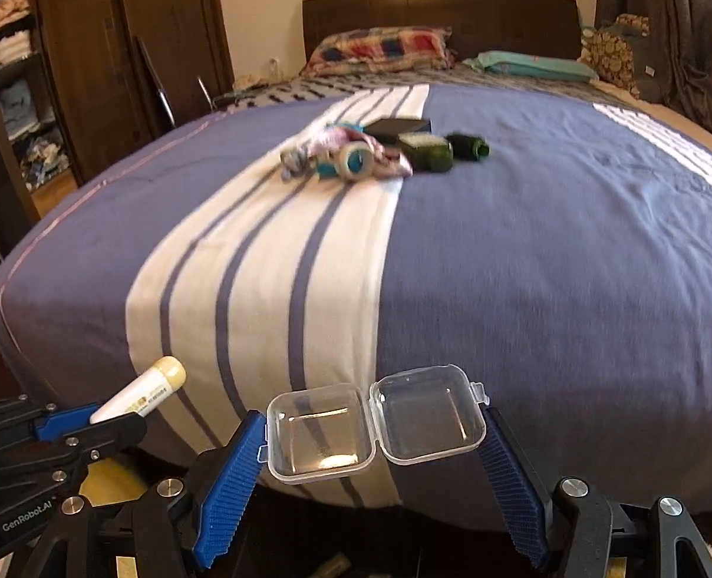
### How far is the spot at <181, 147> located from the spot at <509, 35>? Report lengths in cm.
about 168.8 centimeters

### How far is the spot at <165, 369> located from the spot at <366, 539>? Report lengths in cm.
about 47.6 centimeters

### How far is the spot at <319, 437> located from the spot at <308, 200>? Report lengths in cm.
about 22.0 centimeters

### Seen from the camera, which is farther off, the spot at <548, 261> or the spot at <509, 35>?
the spot at <509, 35>

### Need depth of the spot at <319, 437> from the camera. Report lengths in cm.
about 11.5 centimeters

